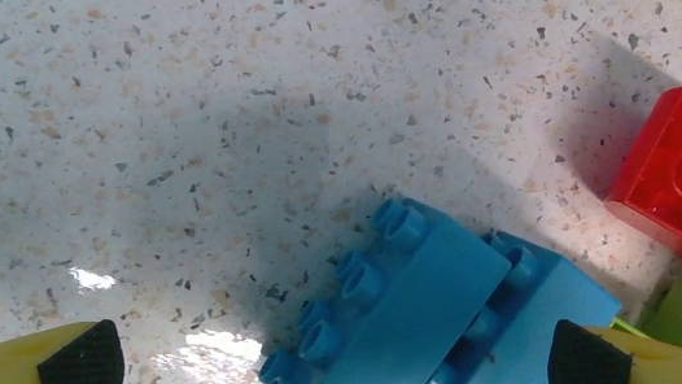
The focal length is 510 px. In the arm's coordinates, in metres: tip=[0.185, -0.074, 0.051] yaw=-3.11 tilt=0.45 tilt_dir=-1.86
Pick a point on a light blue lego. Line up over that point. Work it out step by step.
Light blue lego: pixel (376, 341)
Where the gripper would land: (320, 306)
Error right in the picture ≈ 0.011 m
Error up in the picture ≈ -0.003 m
Picture right, in the arm's axes = (cos(yaw), sin(yaw)) = (cos(-3.11), sin(-3.11)) = (-1.000, -0.032)
Picture up, in the arm's axes = (-sin(yaw), cos(yaw)) = (0.032, -1.000)
Move = error right × picture right + error up × picture up = 0.011 × (-1.000, -0.032) + (-0.003) × (0.032, -1.000) = (-0.011, 0.003) m
Target = tip + move = (0.185, -0.074) + (-0.011, 0.003) = (0.174, -0.071) m
Distance to move = √((-0.011)² + 0.003²) = 0.011 m
Lined up to begin with (within 0.02 m)? 0.011 < 0.02, so yes
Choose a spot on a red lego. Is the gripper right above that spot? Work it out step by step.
Red lego: pixel (680, 186)
Where the gripper would land: (320, 306)
Error right in the picture ≈ 0.089 m
Error up in the picture ≈ 0.028 m
Picture right, in the arm's axes = (cos(yaw), sin(yaw)) = (cos(-3.11), sin(-3.11)) = (-1.000, -0.032)
Picture up, in the arm's axes = (-sin(yaw), cos(yaw)) = (0.032, -1.000)
Move = error right × picture right + error up × picture up = 0.089 × (-1.000, -0.032) + 0.028 × (0.032, -1.000) = (-0.088, -0.031) m
Target = tip + move = (0.185, -0.074) + (-0.088, -0.031) = (0.097, -0.105) m
Distance to move = √((-0.088)² + (-0.031)²) = 0.093 m
Lined up (within 0.02 m)? 0.093 ≥ 0.02, so no
